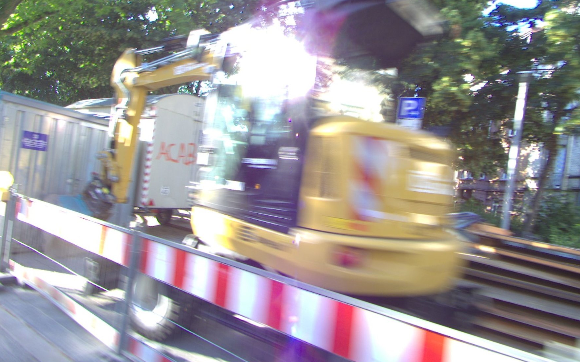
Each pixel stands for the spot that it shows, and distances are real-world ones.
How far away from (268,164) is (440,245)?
4.24ft

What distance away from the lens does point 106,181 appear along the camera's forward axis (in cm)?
491

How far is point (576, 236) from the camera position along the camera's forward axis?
855cm

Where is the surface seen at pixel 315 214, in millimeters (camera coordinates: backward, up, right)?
(-2048, -207, 161)

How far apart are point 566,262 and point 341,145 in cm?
354

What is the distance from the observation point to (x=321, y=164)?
2.06 meters

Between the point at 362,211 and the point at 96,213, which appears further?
the point at 96,213

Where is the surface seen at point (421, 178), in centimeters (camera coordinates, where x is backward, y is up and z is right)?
(-216, 1, 87)

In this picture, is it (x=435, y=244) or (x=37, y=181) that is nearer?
(x=435, y=244)

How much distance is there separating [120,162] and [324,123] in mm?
3792

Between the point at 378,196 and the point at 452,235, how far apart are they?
41.2 inches

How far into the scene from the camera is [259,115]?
2454 mm

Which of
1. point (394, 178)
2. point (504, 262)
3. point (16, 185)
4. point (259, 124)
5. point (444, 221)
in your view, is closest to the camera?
point (394, 178)

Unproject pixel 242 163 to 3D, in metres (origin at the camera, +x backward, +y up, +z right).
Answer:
(-2.63, 0.14, -0.39)

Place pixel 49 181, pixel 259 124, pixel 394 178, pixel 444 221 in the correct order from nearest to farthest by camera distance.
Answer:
pixel 394 178, pixel 444 221, pixel 259 124, pixel 49 181

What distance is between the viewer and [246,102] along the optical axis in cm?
246

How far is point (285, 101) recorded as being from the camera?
337 cm

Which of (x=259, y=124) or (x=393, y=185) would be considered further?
(x=259, y=124)

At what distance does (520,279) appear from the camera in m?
3.68

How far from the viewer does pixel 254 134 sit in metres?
2.42

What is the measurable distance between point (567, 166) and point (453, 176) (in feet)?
89.0

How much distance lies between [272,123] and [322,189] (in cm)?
64

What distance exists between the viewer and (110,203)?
15.3 ft
